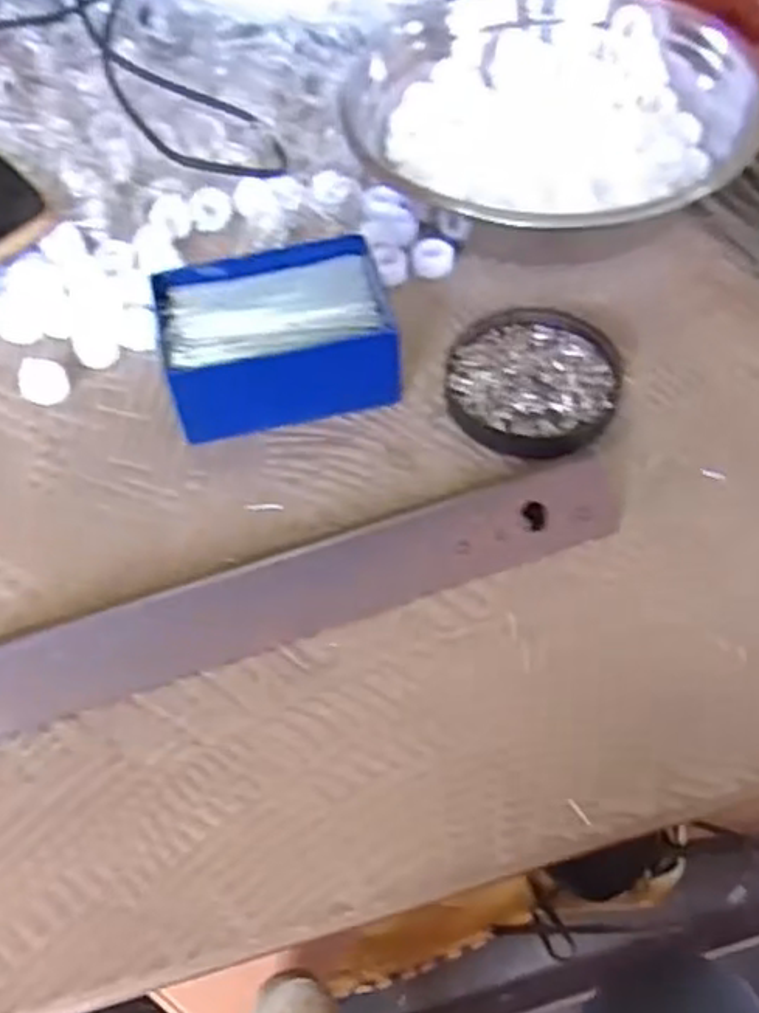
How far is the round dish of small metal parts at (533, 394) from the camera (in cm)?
47.9
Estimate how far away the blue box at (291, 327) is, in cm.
47.1
